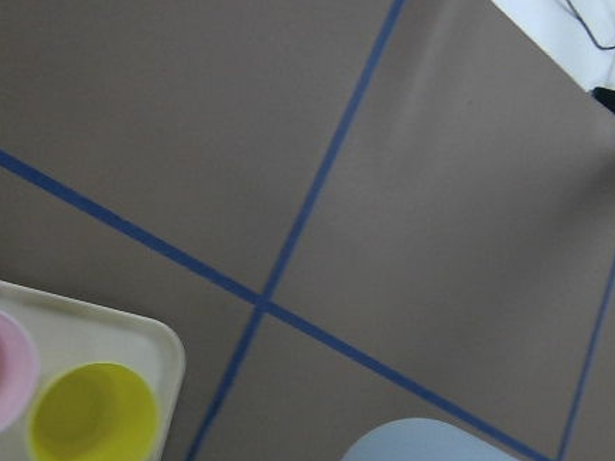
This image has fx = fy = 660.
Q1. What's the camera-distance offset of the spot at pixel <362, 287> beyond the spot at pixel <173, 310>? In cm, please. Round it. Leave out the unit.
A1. 11

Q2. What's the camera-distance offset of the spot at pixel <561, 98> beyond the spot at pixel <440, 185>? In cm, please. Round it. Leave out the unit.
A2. 12

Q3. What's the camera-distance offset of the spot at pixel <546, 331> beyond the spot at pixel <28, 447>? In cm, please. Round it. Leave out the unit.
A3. 34

